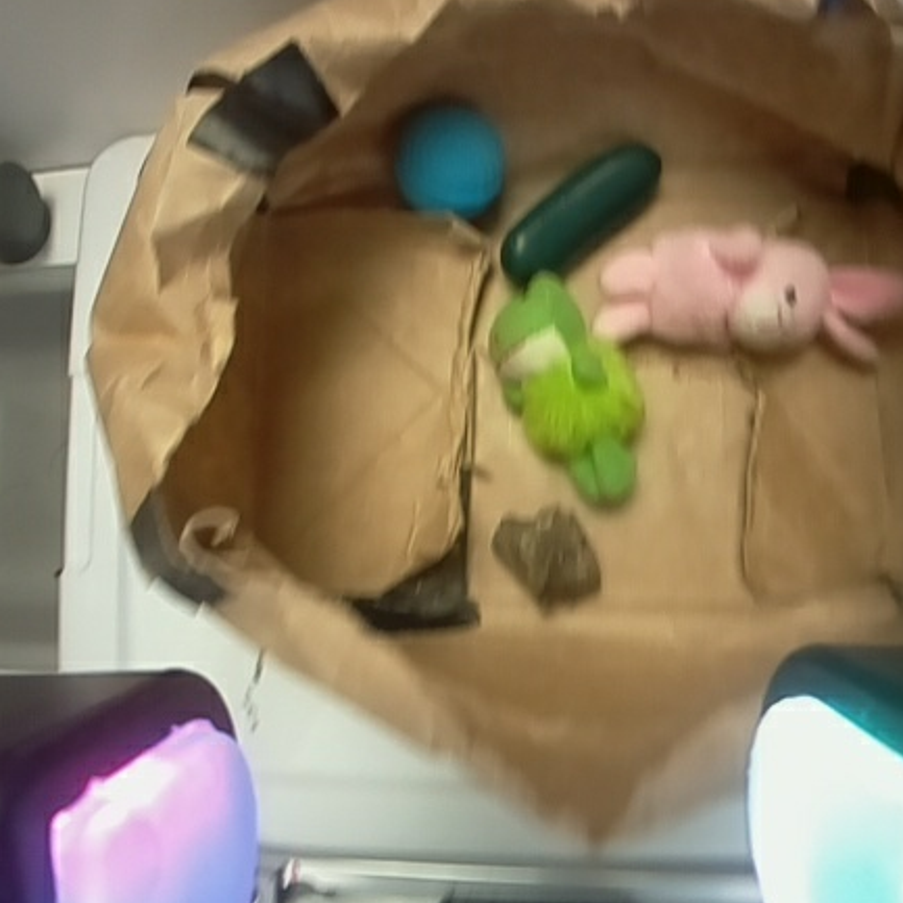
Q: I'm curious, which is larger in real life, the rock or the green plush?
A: the green plush
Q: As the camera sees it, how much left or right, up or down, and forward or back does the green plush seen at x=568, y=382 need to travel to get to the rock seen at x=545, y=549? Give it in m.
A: left 0.007m, down 0.056m, forward 0.008m
